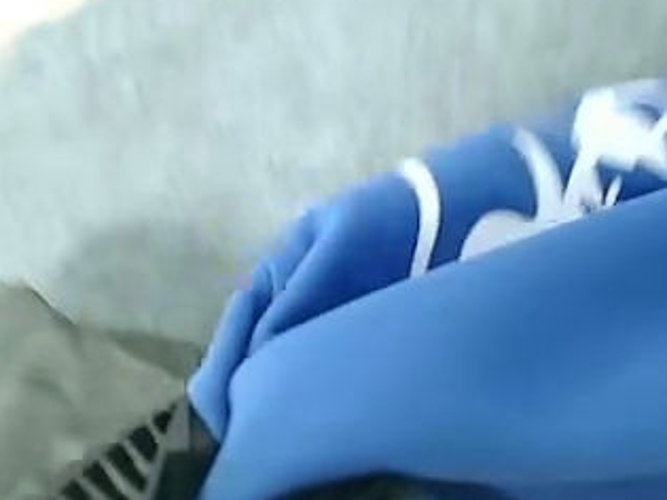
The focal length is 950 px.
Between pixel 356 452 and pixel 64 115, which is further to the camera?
pixel 64 115

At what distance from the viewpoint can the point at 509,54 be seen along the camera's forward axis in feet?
1.220

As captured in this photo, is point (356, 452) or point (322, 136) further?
point (322, 136)

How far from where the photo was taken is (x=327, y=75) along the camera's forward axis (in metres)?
0.391

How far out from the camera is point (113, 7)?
43.1cm

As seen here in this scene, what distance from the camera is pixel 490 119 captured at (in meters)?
0.366

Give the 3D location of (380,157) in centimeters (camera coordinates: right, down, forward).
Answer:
(1.8, -3.6, 37.4)

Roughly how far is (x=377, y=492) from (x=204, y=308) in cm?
27.2

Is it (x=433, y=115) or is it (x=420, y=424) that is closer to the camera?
(x=420, y=424)

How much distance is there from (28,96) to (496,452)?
1.207 ft

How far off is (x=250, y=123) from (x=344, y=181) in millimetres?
49

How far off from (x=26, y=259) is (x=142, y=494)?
32.0 cm

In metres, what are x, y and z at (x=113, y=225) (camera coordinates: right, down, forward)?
(-0.093, -0.010, 0.399)

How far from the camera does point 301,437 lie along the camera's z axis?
0.112 metres

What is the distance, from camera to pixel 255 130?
1.291 ft

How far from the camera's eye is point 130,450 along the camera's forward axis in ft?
0.384

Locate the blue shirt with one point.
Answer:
(625, 344)

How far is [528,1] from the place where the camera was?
0.375 metres
